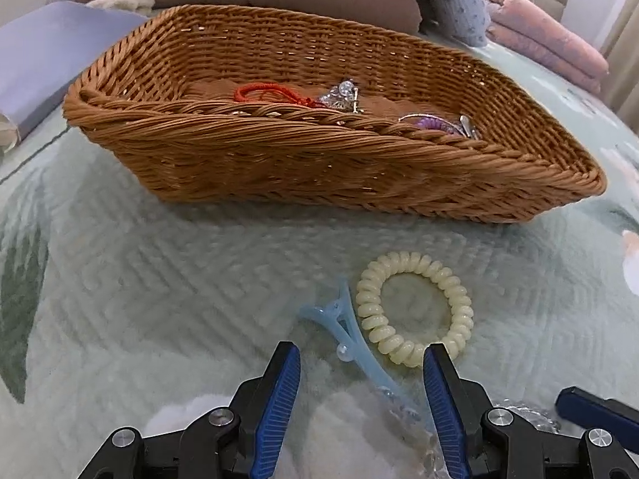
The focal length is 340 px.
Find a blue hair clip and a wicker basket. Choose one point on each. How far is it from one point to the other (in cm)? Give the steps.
Blue hair clip: pixel (338, 319), depth ~ 13.0 cm
Wicker basket: pixel (187, 149), depth ~ 10.0 cm
Difference across the image ~ 7.8 cm
Depth difference = 13.0 - 10.0 = 3.0 cm
Distance = sqrt(difference across the image**2 + depth difference**2) = sqrt(7.8**2 + 3.0**2) = 8.4 cm
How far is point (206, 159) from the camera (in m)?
0.11
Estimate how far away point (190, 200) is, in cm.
14.1
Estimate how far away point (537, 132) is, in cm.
22.2
